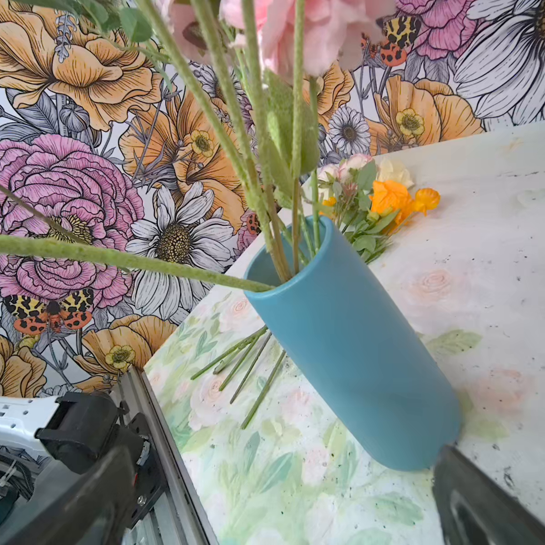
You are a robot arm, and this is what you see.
What's the left-right separation from the fingertips to the blue vase located at (332,314)?

1.2 inches right, roughly.

Give the along-axis distance from the fingertip plane to the rose stem located at (277,366).

About 11.6 inches.

How far ahead, along the approach direction, is the blue vase located at (332,314) from the gripper fingers?

Estimated 3.6 inches.

